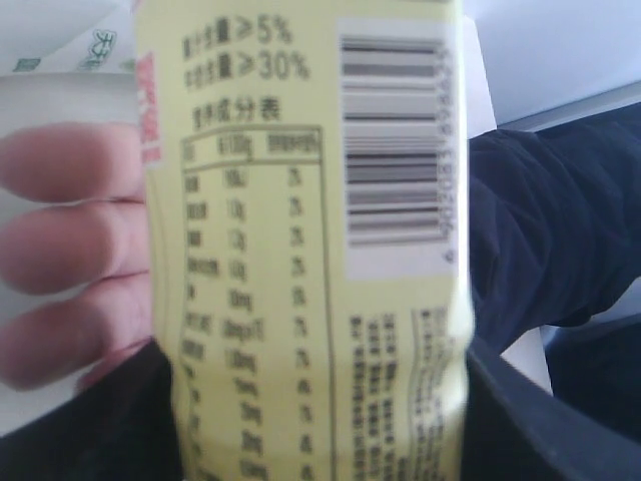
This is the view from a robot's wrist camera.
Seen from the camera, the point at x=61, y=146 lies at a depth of 9.6 centimeters.
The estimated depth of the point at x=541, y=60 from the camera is 74.5 centimeters.
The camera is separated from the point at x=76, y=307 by 10.7 centimeters.
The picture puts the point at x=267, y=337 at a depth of 6.4 centimeters.
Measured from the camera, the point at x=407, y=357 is 6.6 centimeters away.
